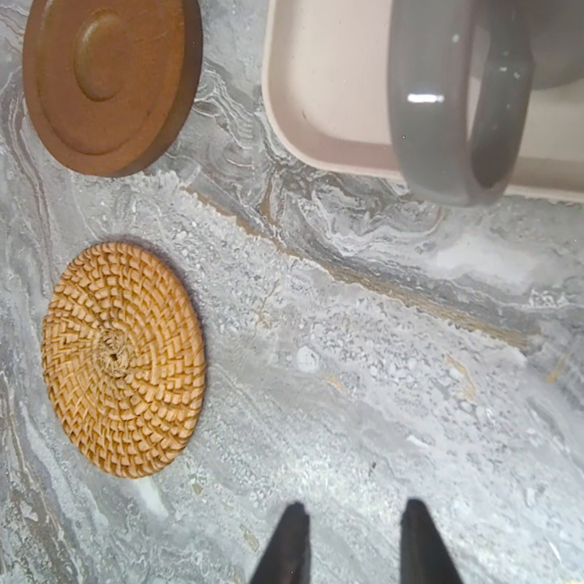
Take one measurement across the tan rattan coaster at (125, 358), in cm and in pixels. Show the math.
True size: about 10.7 cm
Edge pixels: (123, 243), (123, 476)
Size in the image = 476 - 243 = 233 px
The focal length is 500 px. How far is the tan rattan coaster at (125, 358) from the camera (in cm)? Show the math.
Distance = focal length * true size / size in the image = 500 * 10.7 / 233 = 23.0 cm
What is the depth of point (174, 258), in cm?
23.4
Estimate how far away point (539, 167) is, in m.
0.161
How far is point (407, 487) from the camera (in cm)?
18.7
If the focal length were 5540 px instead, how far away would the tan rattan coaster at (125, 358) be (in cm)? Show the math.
Distance = focal length * true size / size in the image = 5540 * 10.7 / 233 = 254.4 cm
